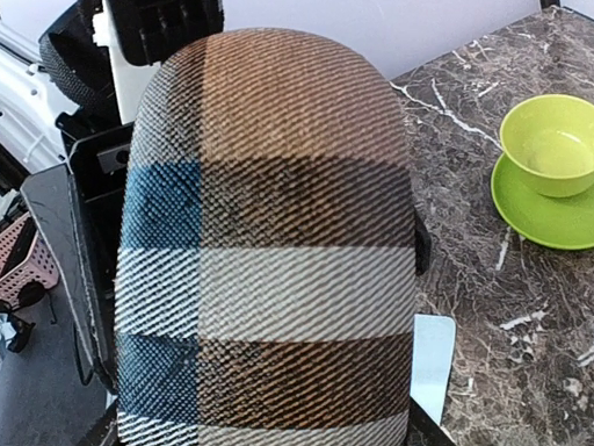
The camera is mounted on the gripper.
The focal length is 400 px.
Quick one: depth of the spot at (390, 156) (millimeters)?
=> 79 mm.
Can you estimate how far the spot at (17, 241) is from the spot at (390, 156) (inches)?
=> 32.7 in.
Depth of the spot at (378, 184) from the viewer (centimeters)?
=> 7.5 cm.
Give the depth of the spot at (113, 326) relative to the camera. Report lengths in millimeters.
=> 98 mm.
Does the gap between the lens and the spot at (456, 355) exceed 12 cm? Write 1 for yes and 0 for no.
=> 1
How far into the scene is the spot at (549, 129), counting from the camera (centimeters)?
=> 34.9 cm.
